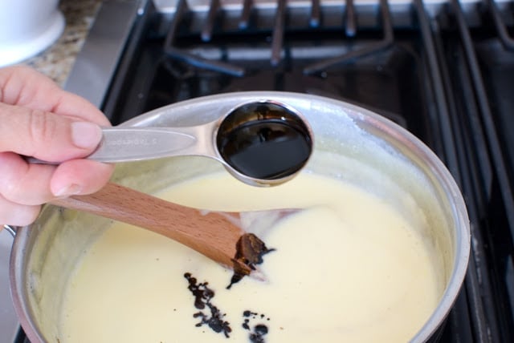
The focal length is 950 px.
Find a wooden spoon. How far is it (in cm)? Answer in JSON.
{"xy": [176, 224], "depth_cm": 50.8}
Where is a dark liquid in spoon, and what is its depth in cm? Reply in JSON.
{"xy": [266, 143], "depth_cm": 51.5}
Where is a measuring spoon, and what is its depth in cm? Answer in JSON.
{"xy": [225, 142], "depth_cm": 50.7}
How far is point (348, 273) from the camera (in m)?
0.524
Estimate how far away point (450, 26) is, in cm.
64.5
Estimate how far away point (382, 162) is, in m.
0.552
